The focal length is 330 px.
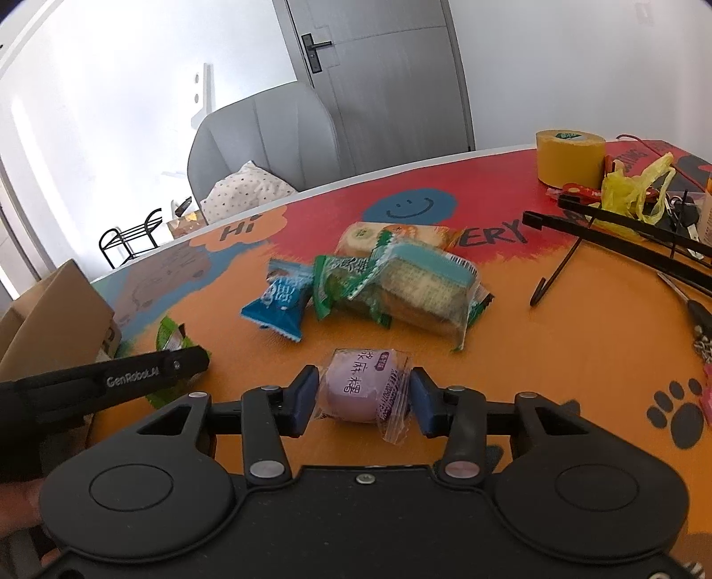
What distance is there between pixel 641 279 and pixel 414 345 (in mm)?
171

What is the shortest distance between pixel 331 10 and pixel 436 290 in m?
1.803

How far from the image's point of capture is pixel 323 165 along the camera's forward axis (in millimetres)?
851

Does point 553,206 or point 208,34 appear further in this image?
point 208,34

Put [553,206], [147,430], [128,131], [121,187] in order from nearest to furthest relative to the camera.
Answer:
[147,430], [553,206], [128,131], [121,187]

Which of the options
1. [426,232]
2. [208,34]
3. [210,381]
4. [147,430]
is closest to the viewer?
[147,430]

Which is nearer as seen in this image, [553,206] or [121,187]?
[553,206]

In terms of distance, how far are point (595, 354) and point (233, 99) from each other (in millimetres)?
1932

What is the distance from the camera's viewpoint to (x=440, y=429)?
91 millimetres

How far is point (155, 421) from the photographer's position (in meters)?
0.070

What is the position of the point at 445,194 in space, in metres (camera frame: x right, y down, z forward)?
(0.082, -0.104, 0.329)

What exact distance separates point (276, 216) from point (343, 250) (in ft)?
0.618

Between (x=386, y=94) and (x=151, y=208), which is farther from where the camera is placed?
(x=151, y=208)

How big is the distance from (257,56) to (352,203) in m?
1.624

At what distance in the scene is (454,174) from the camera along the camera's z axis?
0.366m

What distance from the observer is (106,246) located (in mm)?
1790

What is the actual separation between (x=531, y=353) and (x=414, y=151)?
1822mm

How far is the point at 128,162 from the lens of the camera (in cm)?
160.9

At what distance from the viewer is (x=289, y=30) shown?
1.282m

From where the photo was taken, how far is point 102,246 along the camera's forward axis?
6.063ft

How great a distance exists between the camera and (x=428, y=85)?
1.518 m

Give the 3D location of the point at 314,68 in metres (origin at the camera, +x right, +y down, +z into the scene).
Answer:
(-0.270, -1.181, 1.437)

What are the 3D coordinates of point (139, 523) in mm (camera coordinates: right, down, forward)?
(-36, 37, 34)
